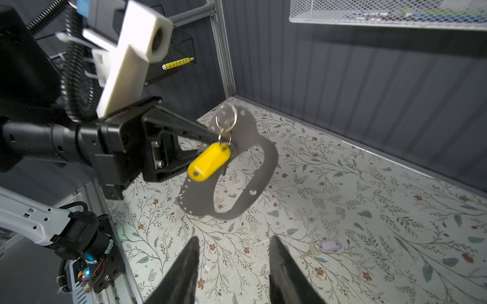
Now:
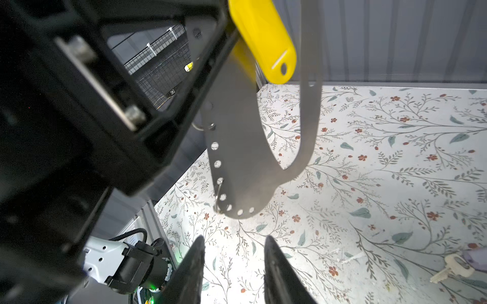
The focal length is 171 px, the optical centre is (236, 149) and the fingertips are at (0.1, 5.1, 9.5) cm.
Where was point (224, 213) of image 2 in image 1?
[173, 202]
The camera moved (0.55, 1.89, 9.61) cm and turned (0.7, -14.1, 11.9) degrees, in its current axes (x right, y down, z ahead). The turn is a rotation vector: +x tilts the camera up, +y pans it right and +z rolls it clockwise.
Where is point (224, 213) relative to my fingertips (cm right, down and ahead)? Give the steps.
Same point in image 1: (173, 202)
Lens distortion: small
With the camera's turn undone = (173, 202) rotated by (-0.7, 14.1, -11.9) degrees = (229, 209)
Parallax in x = 229 − 224 = 5 px, too small to triangulate
Estimated depth ≈ 11.1 cm
Right of the camera ≈ -0.8 cm
Down from the camera ≈ 3.9 cm
From the fingertips = (right, down, depth) − fingertips = (-0.8, 3.9, 11.1) − (0.1, 5.1, 9.5) = (-0.9, -1.2, 1.6) cm
Between the fingers? no
